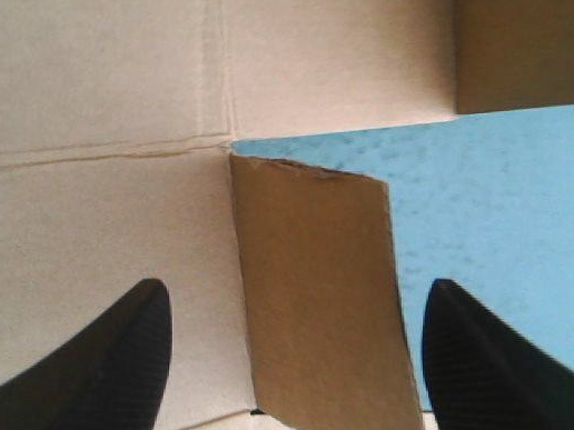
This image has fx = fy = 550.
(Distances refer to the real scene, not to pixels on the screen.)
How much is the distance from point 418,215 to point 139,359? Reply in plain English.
About 16.1 centimeters, straight-line.
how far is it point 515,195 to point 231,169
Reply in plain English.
That's roughly 14.2 centimeters.
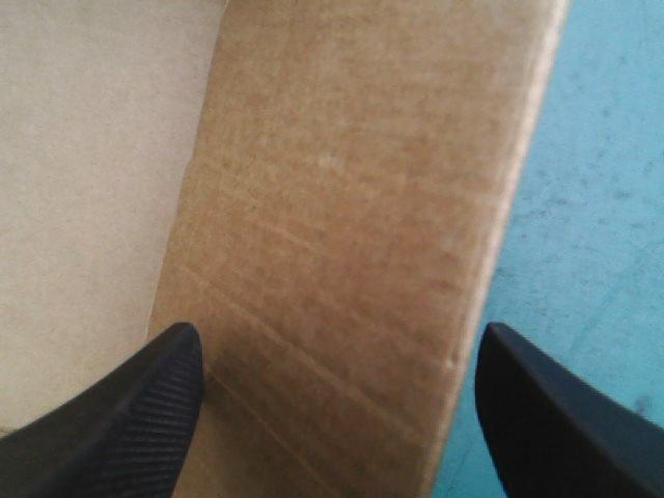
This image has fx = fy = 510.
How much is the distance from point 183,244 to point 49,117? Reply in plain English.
About 7.3 centimeters, straight-line.
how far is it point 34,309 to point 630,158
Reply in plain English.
That's roughly 22.2 centimeters.
